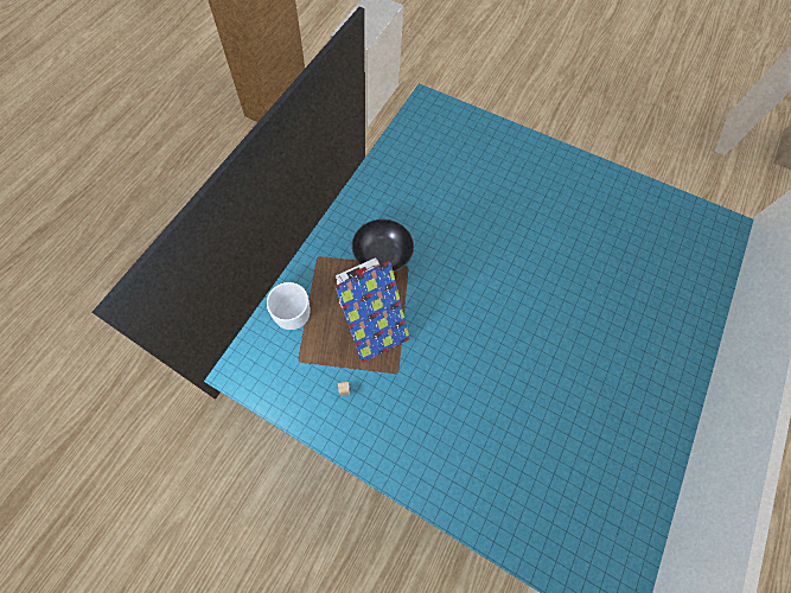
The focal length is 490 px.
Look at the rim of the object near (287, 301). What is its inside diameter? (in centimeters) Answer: 9.8
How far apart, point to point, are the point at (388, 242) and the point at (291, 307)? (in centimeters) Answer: 33.0
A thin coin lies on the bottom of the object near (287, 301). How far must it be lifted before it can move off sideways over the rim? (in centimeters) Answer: 7.7
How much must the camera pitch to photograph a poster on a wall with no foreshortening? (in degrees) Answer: 67
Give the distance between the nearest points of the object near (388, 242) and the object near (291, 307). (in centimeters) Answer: 16.3
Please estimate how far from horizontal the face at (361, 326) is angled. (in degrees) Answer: 60
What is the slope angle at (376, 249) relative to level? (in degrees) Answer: 2
